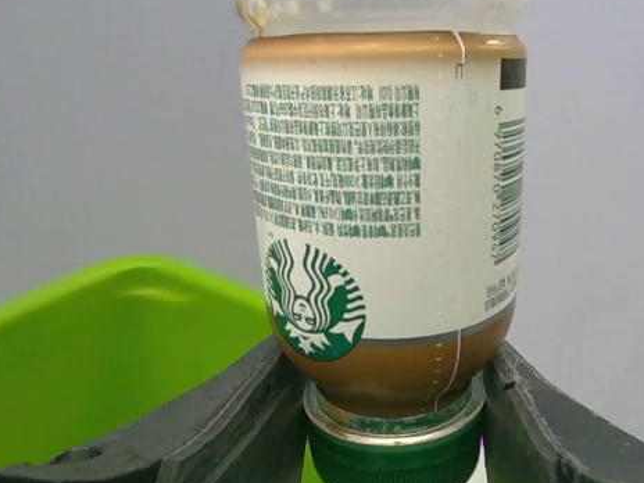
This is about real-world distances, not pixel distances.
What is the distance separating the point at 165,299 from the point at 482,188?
41.8cm

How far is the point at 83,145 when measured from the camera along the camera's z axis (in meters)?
0.659

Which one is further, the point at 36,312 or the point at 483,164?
the point at 36,312

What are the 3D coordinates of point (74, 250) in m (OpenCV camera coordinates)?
(-0.266, 0.011, 0.701)

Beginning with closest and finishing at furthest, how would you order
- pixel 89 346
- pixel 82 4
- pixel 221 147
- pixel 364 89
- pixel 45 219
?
pixel 364 89 < pixel 89 346 < pixel 82 4 < pixel 45 219 < pixel 221 147

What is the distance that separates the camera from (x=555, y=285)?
799 millimetres

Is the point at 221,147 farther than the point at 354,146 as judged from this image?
Yes

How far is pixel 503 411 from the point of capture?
0.323ft

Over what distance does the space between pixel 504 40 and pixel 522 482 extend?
68mm

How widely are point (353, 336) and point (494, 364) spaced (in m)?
0.031

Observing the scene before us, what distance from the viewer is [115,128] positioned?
26.42 inches

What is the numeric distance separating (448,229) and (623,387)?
0.780 meters

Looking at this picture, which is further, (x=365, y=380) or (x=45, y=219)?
(x=45, y=219)

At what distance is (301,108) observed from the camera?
0.310 ft

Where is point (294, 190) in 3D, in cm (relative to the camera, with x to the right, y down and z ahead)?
(-0.4, -0.8, 10.0)

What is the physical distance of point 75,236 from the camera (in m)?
0.694

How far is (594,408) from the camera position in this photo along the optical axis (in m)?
0.785

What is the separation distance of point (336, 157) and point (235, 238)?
74.0 cm

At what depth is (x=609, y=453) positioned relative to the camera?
0.069 meters

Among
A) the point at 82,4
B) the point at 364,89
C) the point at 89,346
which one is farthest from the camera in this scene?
the point at 82,4

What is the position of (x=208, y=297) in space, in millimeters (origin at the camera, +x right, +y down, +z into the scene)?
(-83, 43, 470)

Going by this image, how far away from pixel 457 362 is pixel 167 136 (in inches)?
25.53

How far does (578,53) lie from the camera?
679 millimetres
